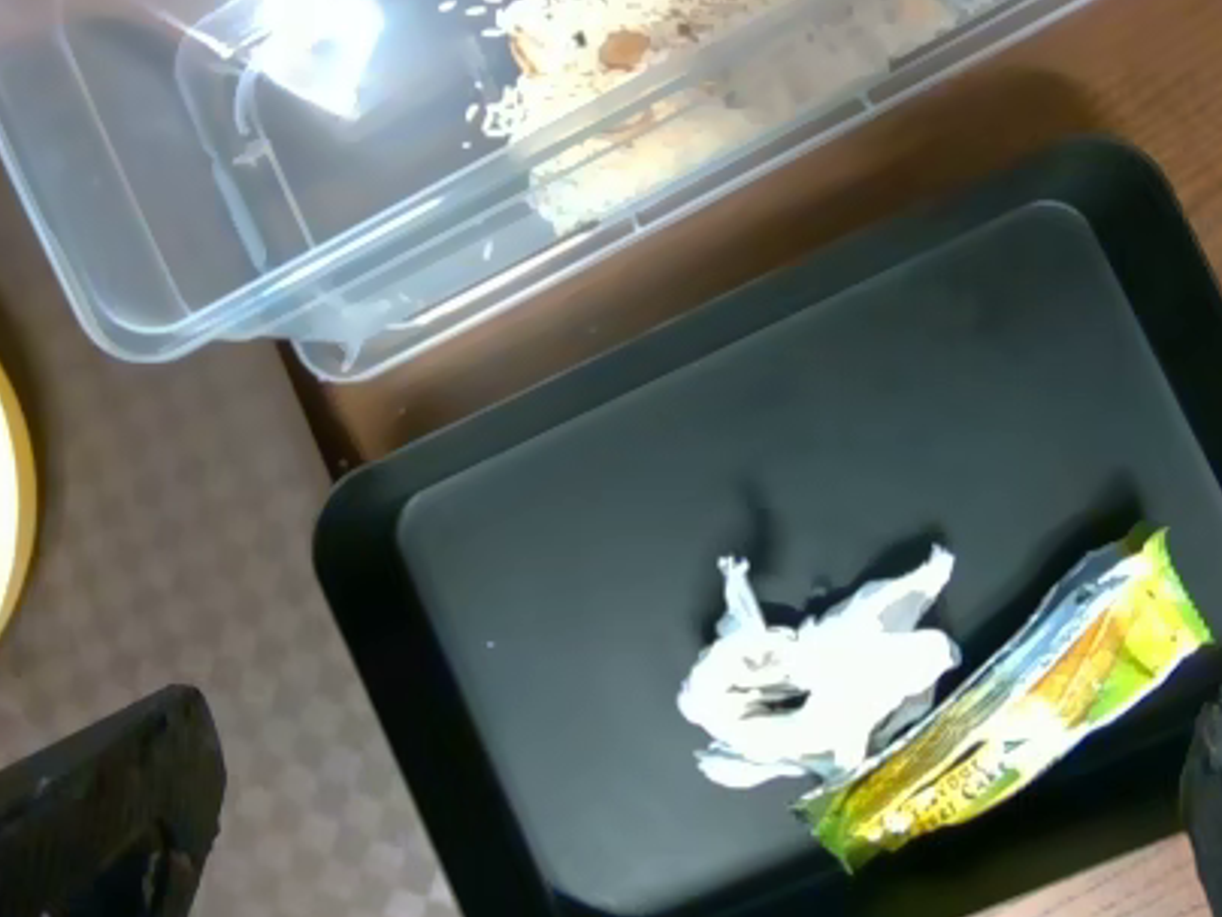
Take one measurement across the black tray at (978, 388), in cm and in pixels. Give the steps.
Actual span ≈ 19.5 cm
Edge pixels: (718, 301), (986, 907)
Span in pixels = √((986 − 718)² + (907 − 301)²) = 663 px
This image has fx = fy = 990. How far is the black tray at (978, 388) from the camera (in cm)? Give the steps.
Distance = focal length × actual span / span in pixels = 990 × 19.5 / 663 = 29.1 cm
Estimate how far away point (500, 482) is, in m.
0.327
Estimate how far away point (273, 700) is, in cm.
33.6
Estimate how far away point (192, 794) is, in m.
0.092
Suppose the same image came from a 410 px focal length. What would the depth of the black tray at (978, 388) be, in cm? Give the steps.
Distance = focal length × actual span / span in pixels = 410 × 19.5 / 663 = 12.1 cm
